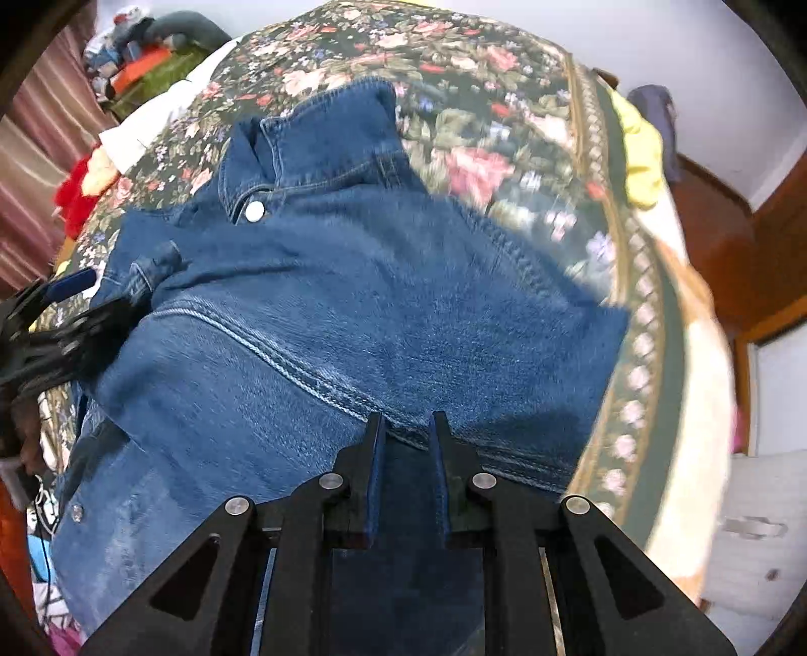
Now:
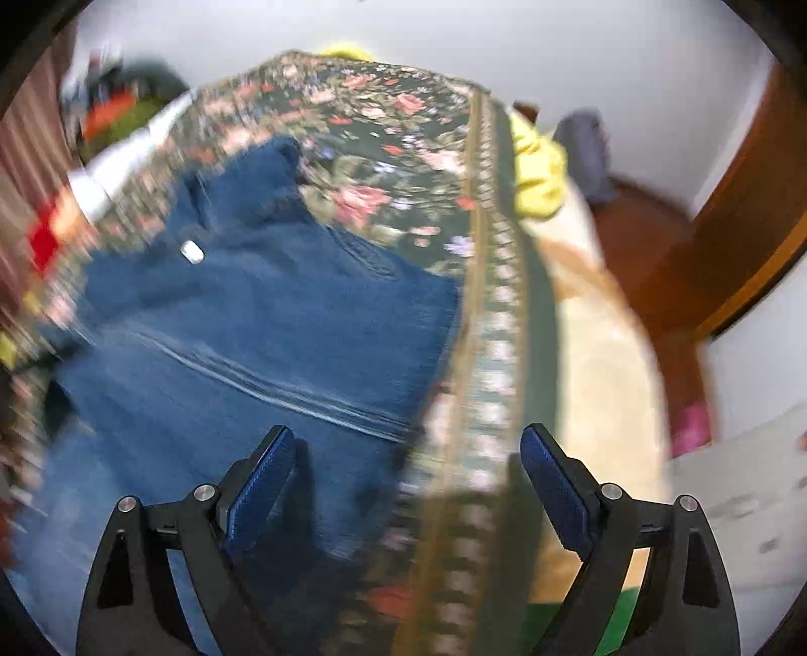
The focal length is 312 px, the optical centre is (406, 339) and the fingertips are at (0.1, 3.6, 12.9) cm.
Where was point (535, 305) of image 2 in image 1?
[669, 328]
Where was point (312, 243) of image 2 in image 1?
[432, 218]
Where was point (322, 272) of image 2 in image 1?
[448, 259]
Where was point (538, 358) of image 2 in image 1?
[667, 389]
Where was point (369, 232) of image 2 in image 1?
[494, 209]
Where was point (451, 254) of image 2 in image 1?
[593, 254]
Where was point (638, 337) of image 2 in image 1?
[727, 362]
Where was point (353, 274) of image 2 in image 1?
[496, 272]
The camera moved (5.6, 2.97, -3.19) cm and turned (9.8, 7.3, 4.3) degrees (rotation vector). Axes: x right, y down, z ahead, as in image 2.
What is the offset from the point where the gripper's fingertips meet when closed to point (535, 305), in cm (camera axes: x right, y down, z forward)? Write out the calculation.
Match in image 1: (669, 328)
Lens distortion: too large to triangulate
Estimated depth ≈ 18.9 cm
Right of the camera ≈ 8.4 cm
Down from the camera ≈ -2.2 cm
From the fingertips = (right, down, depth) − fingertips = (8.4, -2.2, 18.9) − (0.1, 3.6, 12.9) = (8.3, -5.8, 6.0) cm
Would closing now pinch that exact spot? no
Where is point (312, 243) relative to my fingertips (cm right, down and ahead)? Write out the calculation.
Match in image 1: (432, 218)
Lens distortion: too large to triangulate
Estimated depth ≈ 20.8 cm
Right of the camera ≈ -6.7 cm
Down from the camera ≈ -6.9 cm
From the fingertips = (right, down, depth) − fingertips = (-6.7, -6.9, 20.8) − (0.1, 3.6, 12.9) = (-6.8, -10.5, 7.9) cm
Would closing now pinch that exact spot? no
